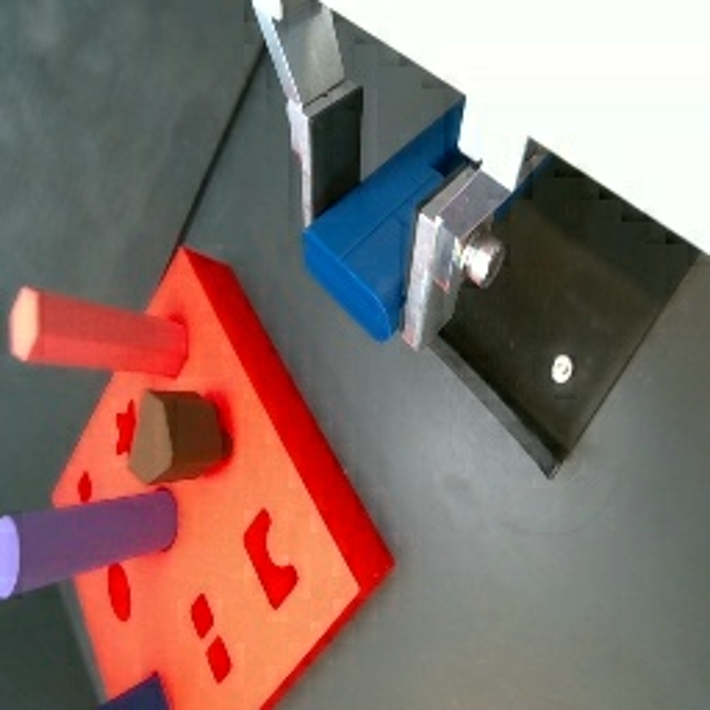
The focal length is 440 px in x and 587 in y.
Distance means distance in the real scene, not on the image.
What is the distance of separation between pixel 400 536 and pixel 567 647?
10.2cm

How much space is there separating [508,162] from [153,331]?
10.33 inches

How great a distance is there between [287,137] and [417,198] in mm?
229

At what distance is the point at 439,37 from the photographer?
0.262 feet

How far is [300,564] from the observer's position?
0.849 ft

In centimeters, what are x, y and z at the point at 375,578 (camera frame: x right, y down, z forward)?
(1.7, 9.9, 25.8)

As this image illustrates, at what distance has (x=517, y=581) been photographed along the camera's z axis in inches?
9.67

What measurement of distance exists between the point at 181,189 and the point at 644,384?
36.4 centimetres

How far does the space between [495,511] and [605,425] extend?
0.070 meters

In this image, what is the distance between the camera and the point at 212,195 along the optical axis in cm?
39.0

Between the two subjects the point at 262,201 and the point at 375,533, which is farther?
the point at 262,201

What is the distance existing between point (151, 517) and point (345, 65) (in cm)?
28.5

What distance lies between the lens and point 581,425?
0.751 ft

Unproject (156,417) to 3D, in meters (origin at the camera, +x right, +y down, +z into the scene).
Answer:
(-0.112, 0.026, 0.256)

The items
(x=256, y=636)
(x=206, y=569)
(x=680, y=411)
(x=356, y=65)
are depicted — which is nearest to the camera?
(x=680, y=411)

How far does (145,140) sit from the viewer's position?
36.8 centimetres

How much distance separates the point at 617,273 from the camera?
0.225 metres

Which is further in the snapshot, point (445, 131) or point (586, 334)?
point (586, 334)

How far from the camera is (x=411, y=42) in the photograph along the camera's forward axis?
8.5cm

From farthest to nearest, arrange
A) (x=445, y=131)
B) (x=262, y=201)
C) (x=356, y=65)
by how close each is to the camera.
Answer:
(x=262, y=201) → (x=356, y=65) → (x=445, y=131)

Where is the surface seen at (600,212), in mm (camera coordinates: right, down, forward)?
(128, -55, 218)

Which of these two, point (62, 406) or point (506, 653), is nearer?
point (506, 653)

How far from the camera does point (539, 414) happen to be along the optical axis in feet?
0.784
